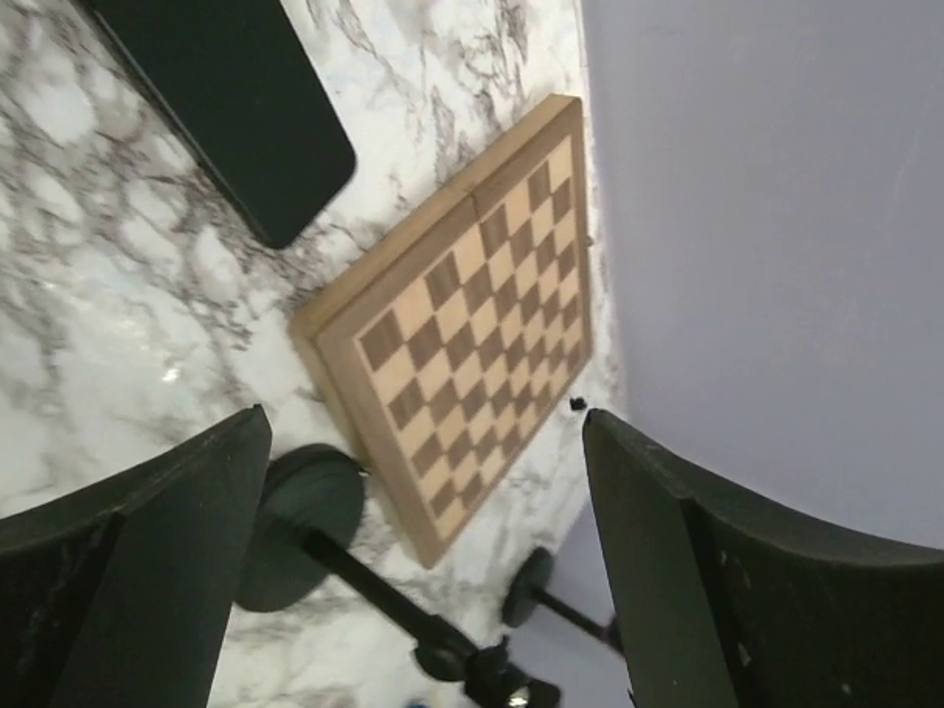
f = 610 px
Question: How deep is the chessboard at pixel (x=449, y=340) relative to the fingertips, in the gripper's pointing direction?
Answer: About 19.3 cm, forward only.

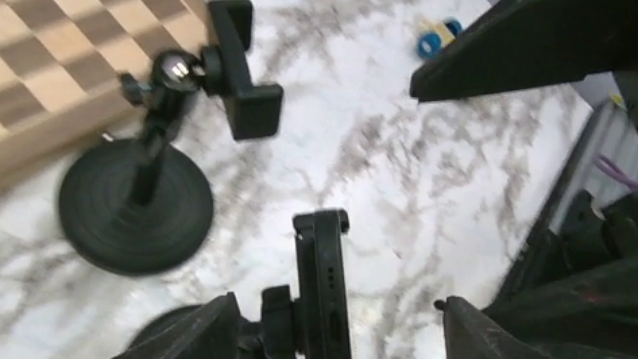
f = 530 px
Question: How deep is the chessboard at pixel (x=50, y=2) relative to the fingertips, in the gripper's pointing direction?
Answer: About 32.2 cm, forward only.

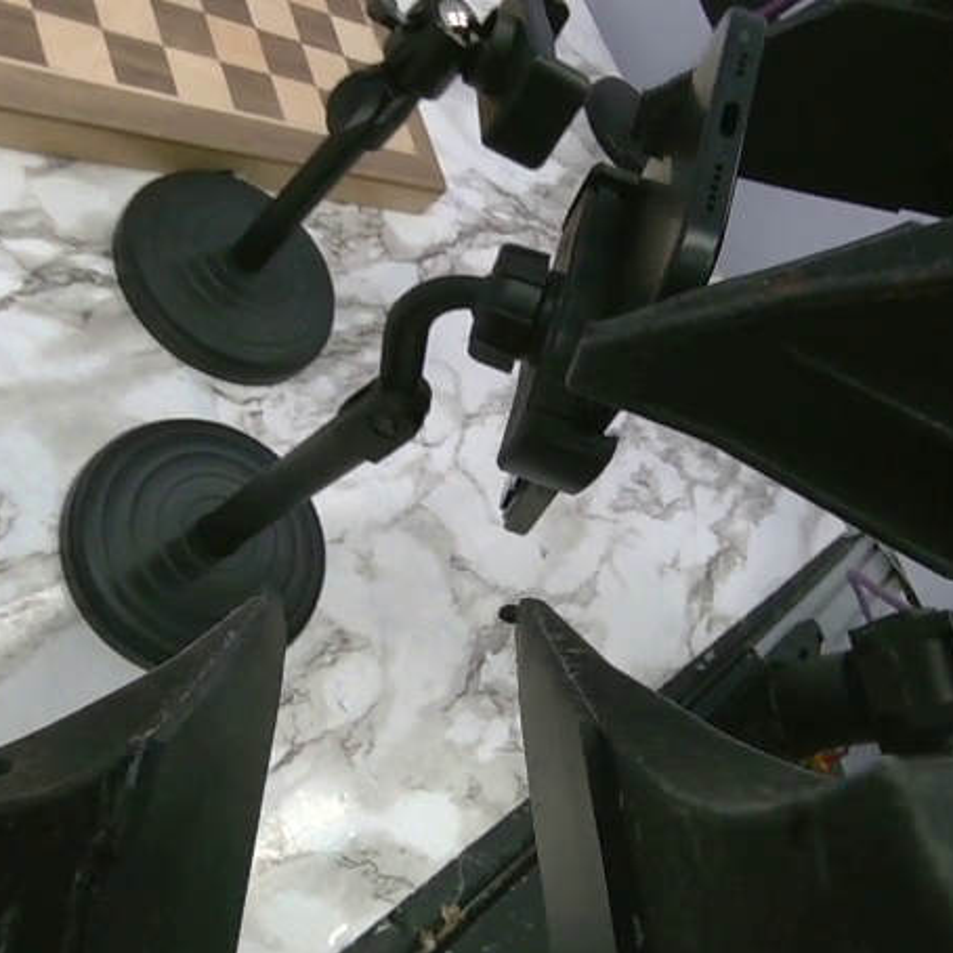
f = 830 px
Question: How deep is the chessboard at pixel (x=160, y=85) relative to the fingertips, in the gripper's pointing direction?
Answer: About 32.8 cm, forward only.

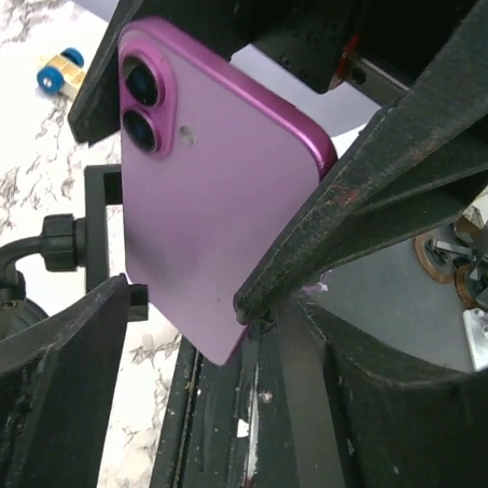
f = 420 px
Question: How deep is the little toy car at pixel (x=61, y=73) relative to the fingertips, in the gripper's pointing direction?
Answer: About 35.7 cm, forward only.

